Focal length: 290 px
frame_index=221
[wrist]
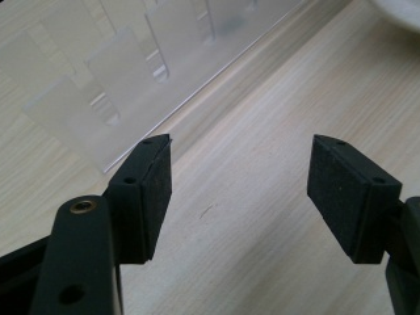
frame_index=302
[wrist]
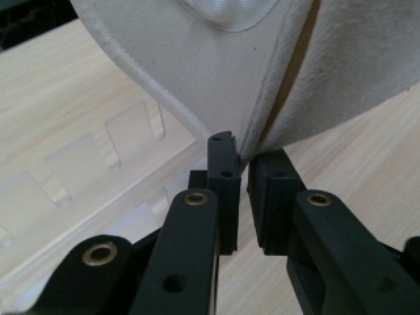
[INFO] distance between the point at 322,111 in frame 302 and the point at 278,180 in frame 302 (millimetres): 28
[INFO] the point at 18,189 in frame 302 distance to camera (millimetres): 161
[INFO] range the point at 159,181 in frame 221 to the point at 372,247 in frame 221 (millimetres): 67
